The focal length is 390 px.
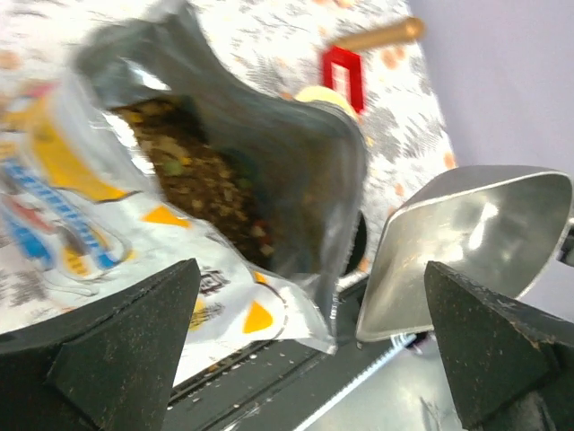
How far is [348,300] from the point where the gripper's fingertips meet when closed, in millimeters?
465

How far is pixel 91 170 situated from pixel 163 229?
4.3 cm

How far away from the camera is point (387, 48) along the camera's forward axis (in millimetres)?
723

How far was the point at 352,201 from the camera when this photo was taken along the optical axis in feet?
0.874

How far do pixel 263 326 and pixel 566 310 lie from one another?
776mm

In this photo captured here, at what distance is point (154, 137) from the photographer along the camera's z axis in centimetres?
33.4

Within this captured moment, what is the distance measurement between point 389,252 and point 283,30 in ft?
1.768

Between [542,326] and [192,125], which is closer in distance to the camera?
[542,326]

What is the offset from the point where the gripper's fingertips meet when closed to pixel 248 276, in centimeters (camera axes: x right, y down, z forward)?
(-3.2, 1.6, 8.7)

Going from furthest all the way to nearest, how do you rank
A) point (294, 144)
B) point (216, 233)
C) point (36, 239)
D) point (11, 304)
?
point (11, 304) > point (294, 144) > point (36, 239) > point (216, 233)

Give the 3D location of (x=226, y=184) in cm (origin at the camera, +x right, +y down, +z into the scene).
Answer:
(-5.7, -2.9, 37.4)

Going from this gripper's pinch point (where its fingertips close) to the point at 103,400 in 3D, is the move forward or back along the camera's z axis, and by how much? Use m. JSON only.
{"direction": "back", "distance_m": 0.062}

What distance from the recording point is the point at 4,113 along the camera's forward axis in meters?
0.401

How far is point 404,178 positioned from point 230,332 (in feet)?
1.765

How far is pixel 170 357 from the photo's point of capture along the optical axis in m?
0.124

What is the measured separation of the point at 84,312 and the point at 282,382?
0.468 m

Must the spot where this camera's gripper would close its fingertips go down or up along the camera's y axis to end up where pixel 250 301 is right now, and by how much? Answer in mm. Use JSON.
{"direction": "down", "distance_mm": 33}

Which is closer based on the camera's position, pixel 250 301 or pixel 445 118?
pixel 250 301

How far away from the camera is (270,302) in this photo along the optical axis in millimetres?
241

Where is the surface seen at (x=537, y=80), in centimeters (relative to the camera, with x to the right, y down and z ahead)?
(44.8, -24.2, 65.5)

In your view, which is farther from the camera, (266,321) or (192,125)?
(192,125)

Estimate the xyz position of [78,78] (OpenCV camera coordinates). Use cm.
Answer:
(-8.3, -5.5, 16.0)

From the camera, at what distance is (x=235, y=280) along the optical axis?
238mm

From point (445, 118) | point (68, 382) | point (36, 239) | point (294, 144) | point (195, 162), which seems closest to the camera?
point (68, 382)

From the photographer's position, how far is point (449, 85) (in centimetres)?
78.3

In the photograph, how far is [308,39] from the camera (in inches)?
24.54

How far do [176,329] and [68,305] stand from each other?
0.718 feet
